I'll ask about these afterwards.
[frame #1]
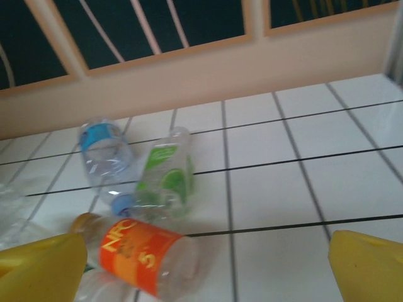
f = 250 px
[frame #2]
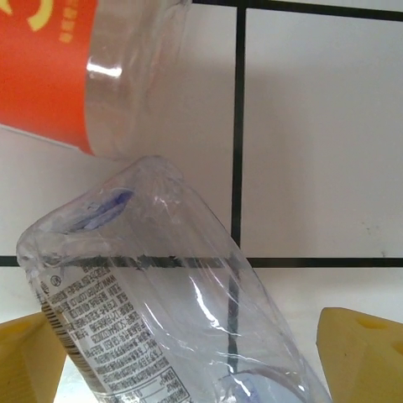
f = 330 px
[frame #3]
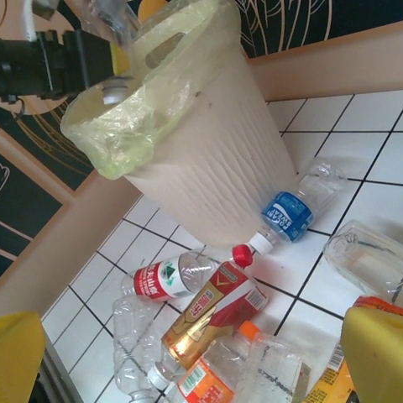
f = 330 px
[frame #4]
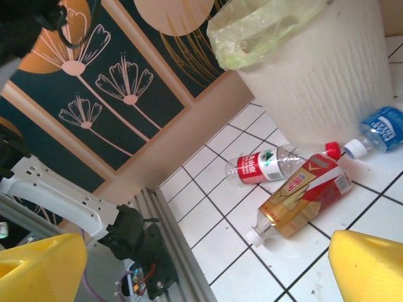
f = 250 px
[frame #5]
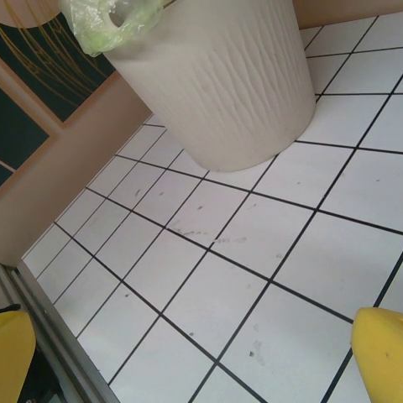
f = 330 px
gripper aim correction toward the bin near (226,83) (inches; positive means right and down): [+1.8, -1.1]
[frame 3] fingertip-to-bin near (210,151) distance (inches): 12.9
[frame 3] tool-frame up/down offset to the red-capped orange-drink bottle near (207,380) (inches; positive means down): +10.3
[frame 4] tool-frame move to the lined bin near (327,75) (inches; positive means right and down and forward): [+7.4, -0.5, +12.5]
